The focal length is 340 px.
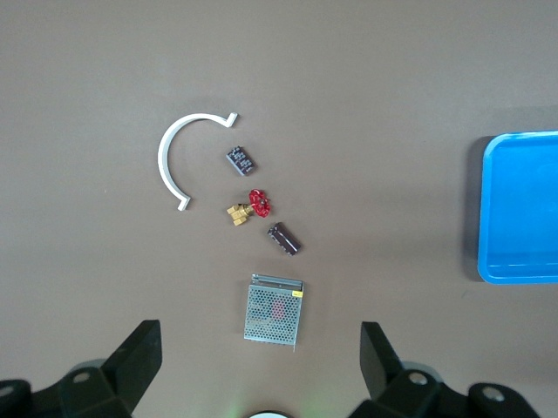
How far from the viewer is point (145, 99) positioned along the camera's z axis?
0.602 meters

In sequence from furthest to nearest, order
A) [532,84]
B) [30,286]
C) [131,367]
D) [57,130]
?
[30,286], [57,130], [532,84], [131,367]

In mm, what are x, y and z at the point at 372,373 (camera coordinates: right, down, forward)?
(35, 62, 131)

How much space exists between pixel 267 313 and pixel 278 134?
32.5cm

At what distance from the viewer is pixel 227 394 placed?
699 millimetres

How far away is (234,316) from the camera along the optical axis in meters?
0.667

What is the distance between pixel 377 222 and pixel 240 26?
16.50 inches

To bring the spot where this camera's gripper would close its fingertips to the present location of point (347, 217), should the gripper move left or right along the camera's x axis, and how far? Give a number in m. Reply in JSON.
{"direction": "right", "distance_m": 0.131}

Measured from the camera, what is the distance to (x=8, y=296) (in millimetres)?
685

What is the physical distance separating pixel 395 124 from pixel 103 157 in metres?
0.533

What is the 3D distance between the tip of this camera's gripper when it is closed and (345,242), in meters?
0.482

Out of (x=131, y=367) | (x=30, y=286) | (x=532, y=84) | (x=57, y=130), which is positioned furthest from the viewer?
(x=30, y=286)

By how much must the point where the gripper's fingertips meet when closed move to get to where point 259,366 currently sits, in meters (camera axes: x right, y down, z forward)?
(-0.035, 0.250, 0.519)

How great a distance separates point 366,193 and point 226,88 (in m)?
0.311

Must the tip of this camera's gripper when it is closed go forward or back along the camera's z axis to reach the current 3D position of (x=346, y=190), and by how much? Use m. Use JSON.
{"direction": "forward", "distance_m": 0.447}

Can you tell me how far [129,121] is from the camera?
610mm

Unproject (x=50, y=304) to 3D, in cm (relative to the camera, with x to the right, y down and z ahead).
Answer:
(-47.3, 18.7, 68.3)

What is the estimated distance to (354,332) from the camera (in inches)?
25.95

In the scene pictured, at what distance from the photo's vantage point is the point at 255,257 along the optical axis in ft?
2.111

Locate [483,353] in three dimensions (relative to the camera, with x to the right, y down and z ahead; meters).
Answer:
(0.393, 0.276, 0.652)

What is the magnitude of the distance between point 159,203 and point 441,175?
51.7 centimetres

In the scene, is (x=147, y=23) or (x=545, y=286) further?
(x=545, y=286)

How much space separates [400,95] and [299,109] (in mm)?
175

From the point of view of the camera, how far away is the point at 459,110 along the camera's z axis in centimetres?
57.7

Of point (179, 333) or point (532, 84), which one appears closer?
point (532, 84)

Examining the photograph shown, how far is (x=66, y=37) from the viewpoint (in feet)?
1.934

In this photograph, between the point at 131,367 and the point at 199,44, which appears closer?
the point at 131,367
